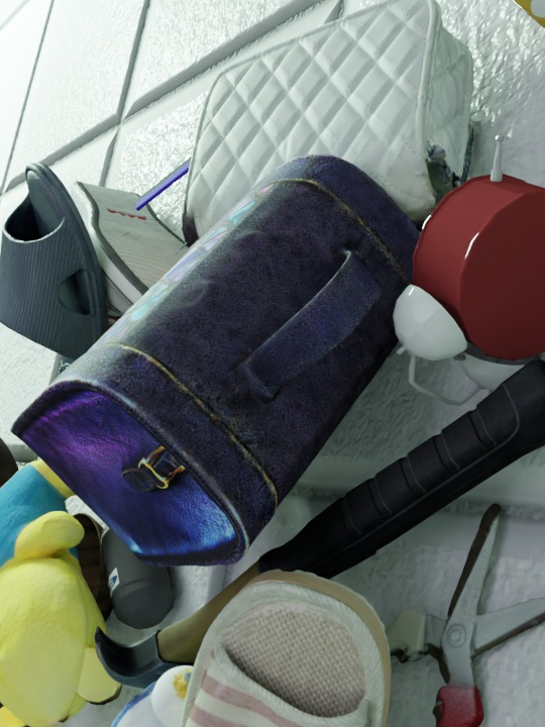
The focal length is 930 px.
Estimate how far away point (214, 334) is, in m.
0.452
